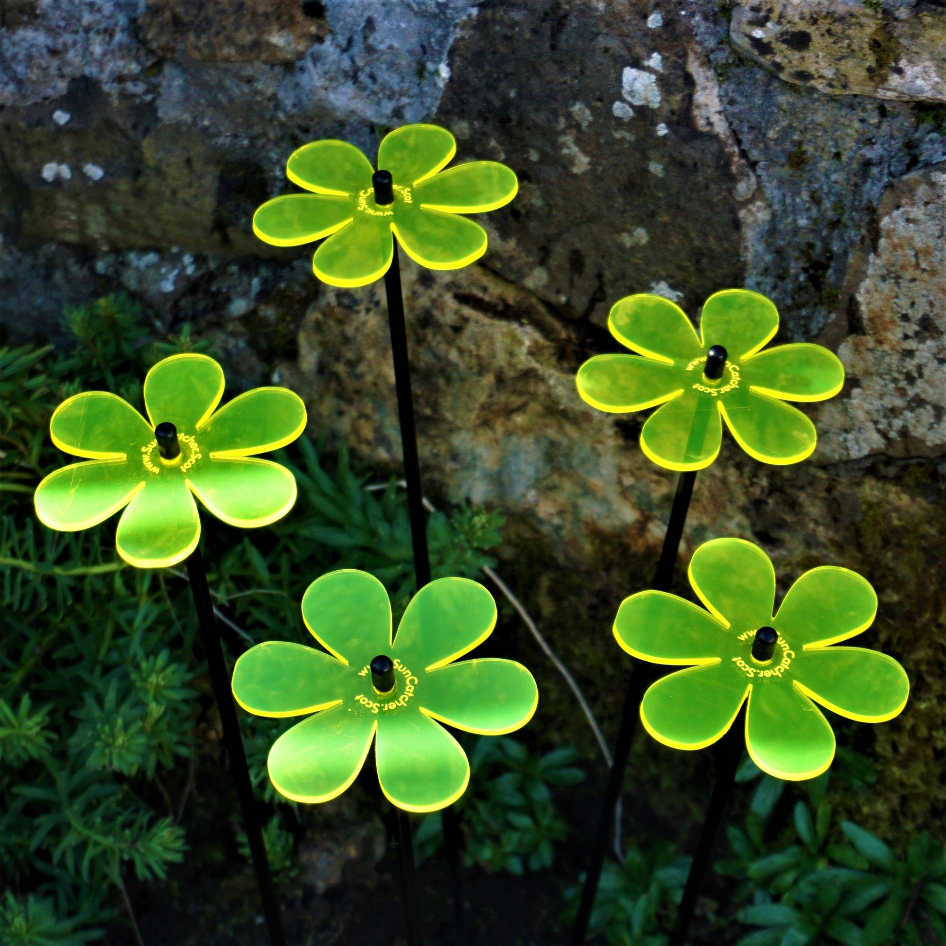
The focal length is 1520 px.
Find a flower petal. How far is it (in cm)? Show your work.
Pixel: (481, 695)
Opposite edges: (418, 692), (537, 698)
Apparent span = sqrt((537 - 418)^2 + (698 - 692)^2) = 119 px
Actual span ≈ 4.0 cm
Distance from the camera = focal length * actual span / apparent span = 1520 * 4.0 / 119 = 51.1 cm
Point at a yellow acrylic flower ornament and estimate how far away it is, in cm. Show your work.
Pixel: (383, 691)
Opposite edges: (250, 711), (525, 669)
Apparent span = sqrt((525 - 250)^2 + (711 - 669)^2) = 278 px
Actual span ≈ 9.3 cm
Distance from the camera = focal length * actual span / apparent span = 1520 * 9.3 / 278 = 50.8 cm
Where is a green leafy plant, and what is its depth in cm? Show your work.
Pixel: (509, 806)
Opposite edges: (424, 857), (568, 745)
Apparent span = sqrt((568 - 424)^2 + (857 - 745)^2) = 182 px
Actual span ≈ 8.8 cm
Distance from the camera = focal length * actual span / apparent span = 1520 * 8.8 / 182 = 73.5 cm
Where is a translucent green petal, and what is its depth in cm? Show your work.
Pixel: (288, 679)
Opposite edges: (233, 679), (346, 680)
Apparent span = sqrt((346 - 233)^2 + (680 - 679)^2) = 113 px
Actual span ≈ 3.8 cm
Distance from the camera = focal length * actual span / apparent span = 1520 * 3.8 / 113 = 51.1 cm
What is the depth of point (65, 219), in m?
0.699
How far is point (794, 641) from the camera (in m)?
0.512
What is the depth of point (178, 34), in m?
0.660
